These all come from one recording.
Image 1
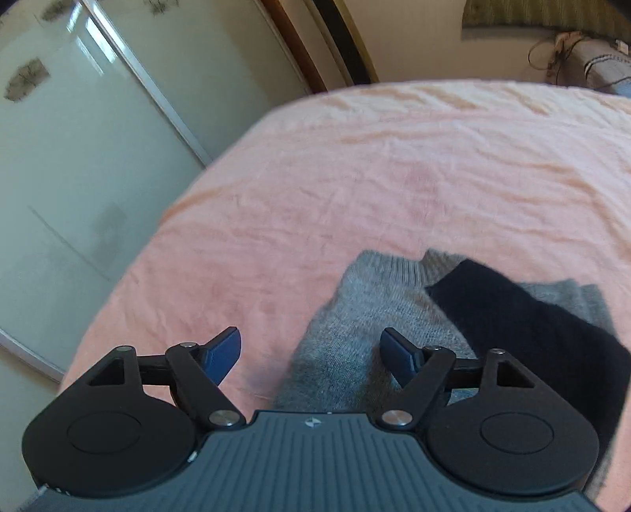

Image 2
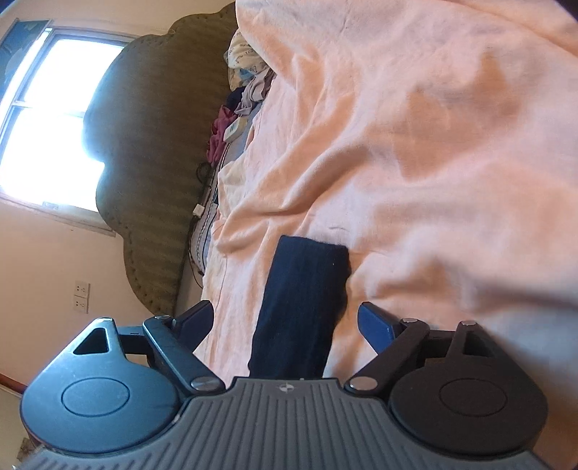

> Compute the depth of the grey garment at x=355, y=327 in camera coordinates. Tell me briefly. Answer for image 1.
That's 17.2 cm.
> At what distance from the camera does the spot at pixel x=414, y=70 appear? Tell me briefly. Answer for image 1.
Estimated at 96.6 cm.
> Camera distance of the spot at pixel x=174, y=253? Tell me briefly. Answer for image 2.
About 126.0 cm from the camera.
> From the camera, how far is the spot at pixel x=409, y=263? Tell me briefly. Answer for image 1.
19.7 cm from the camera.
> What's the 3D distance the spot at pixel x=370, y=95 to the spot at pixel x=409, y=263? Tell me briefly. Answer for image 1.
Approximately 41.0 cm.
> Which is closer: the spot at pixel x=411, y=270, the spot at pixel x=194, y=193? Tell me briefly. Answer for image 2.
The spot at pixel x=411, y=270 sits closer.
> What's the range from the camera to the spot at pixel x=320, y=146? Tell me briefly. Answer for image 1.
That's 40.9 cm.
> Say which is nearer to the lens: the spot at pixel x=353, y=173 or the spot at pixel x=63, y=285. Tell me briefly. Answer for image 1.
The nearer one is the spot at pixel x=353, y=173.
